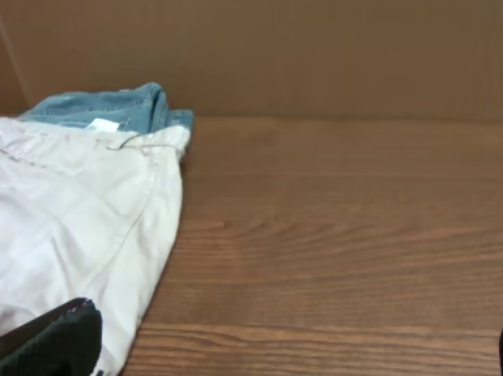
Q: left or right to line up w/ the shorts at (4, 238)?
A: Left
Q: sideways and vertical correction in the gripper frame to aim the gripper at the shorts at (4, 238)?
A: Left: 237 millimeters, down: 120 millimeters
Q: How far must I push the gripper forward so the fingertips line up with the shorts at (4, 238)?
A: About 204 millimeters
